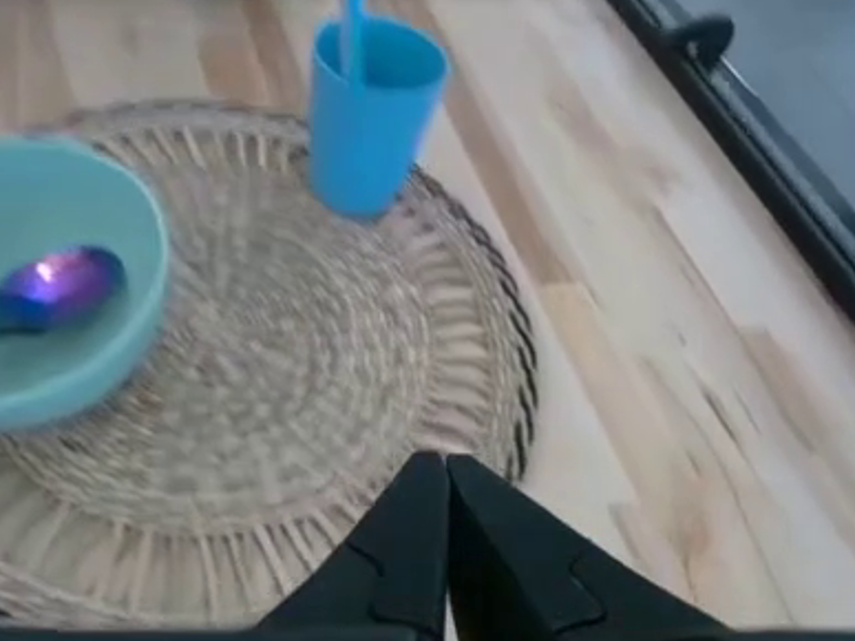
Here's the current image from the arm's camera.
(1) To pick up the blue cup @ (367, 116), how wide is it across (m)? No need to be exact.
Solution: 0.07 metres
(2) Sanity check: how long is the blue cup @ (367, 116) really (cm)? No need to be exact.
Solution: 12 centimetres
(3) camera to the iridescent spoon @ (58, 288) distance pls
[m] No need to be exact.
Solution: 0.35 metres
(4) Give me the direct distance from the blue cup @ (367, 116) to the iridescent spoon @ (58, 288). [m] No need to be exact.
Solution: 0.19 metres
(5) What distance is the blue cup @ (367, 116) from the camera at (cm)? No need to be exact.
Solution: 40 centimetres
